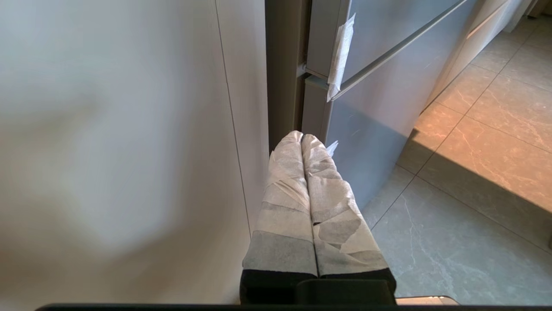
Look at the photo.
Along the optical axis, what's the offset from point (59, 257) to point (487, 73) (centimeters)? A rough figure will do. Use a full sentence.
With point (59, 257) set to zero depth, point (487, 73) sits at 154 centimeters.
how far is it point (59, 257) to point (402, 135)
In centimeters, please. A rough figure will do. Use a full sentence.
The actual distance between point (59, 257) and point (402, 135) is close to 89 centimeters.
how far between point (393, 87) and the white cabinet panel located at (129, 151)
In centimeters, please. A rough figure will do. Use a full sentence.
The estimated distance from the white cabinet panel located at (129, 151) to point (393, 87) is 48 centimeters.
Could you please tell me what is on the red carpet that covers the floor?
The floor is not covered in red carpet; it is made of tiles.
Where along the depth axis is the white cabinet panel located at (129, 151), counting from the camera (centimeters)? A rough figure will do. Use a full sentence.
The white cabinet panel located at (129, 151) has a depth from the camera of 29 centimeters.
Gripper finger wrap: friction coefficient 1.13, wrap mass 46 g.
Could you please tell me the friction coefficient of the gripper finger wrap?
The friction coefficient of the gripper finger wrap is 1.13.
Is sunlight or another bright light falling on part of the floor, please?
Yes, part of the floor on the right is brightly lit.
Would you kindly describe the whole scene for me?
A gripper with two fingers wrapped in pale, wrinkled material points toward a narrow gap between a smooth, light-coloured panel on the left and a grey appliance or cabinet. White strips of material are attached near the edge of the grey unit. To the right, a tiled floor is partly in shadow and partly lit by warm light.
